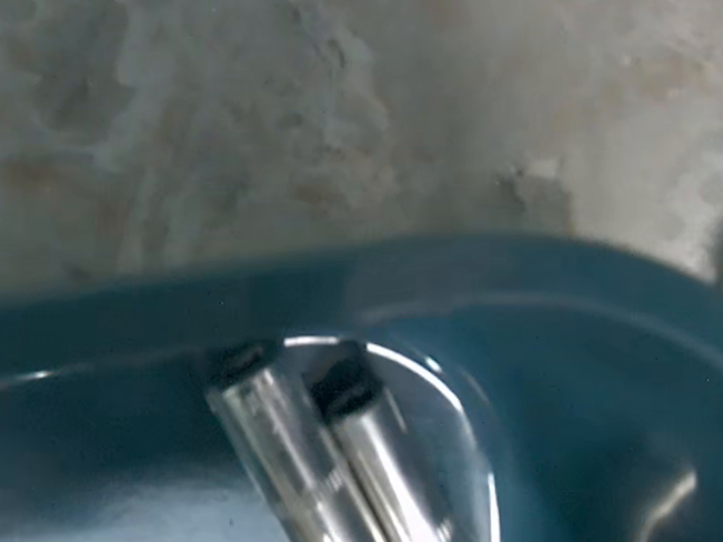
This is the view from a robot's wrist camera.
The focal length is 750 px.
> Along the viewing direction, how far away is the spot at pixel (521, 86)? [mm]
137 mm.
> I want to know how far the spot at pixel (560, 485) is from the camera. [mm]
126 mm.
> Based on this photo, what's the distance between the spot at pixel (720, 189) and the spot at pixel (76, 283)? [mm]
116 mm.
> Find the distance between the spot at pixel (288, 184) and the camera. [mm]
128 mm.
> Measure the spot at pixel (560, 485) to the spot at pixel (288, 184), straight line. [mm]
65 mm.
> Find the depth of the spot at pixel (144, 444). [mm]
123 mm.
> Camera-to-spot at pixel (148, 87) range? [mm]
121 mm.
